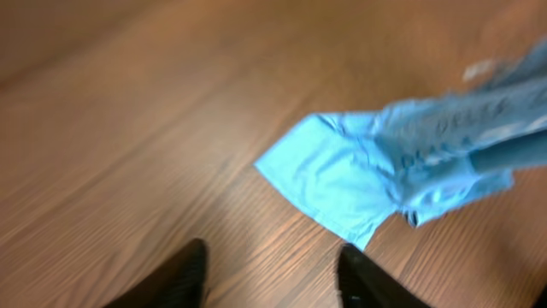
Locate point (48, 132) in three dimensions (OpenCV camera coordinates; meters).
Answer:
(-0.293, -0.029, 0.355)

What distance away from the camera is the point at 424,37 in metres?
0.499

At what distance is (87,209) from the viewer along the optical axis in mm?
348

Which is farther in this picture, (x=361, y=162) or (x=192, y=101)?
(x=361, y=162)

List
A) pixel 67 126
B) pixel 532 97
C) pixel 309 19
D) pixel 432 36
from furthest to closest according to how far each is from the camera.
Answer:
pixel 432 36 → pixel 309 19 → pixel 67 126 → pixel 532 97

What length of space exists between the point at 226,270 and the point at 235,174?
0.421 ft

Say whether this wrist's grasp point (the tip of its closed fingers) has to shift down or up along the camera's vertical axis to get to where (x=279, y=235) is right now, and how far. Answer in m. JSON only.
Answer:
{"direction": "down", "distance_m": 0.078}

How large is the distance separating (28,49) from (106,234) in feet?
0.874

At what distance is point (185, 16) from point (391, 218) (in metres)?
0.439

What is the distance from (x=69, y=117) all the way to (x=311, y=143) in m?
0.333

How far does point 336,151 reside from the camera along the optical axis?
42.5 cm

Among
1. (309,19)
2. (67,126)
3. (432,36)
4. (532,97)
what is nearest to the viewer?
(532,97)

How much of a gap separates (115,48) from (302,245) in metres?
0.384

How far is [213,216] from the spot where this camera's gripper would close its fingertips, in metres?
0.295

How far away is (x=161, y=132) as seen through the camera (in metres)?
0.382

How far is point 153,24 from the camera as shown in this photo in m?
0.409

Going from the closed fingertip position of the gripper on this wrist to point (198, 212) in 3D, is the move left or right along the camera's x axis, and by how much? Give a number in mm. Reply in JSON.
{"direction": "left", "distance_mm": 101}

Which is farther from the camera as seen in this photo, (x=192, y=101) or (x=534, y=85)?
(x=192, y=101)

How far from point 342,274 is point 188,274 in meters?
0.050

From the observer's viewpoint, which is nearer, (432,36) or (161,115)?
(161,115)

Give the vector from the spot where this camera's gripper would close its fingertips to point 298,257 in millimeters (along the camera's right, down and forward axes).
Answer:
(34, 108, 290)

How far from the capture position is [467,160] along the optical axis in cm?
32.9

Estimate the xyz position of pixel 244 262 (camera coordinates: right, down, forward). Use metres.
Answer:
(-0.040, 0.143, 0.371)

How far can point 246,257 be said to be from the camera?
37.2 cm

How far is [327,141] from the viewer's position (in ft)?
1.396

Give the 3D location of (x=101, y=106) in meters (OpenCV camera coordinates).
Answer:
(-0.235, -0.066, 0.374)

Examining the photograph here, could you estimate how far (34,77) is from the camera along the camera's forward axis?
364 millimetres
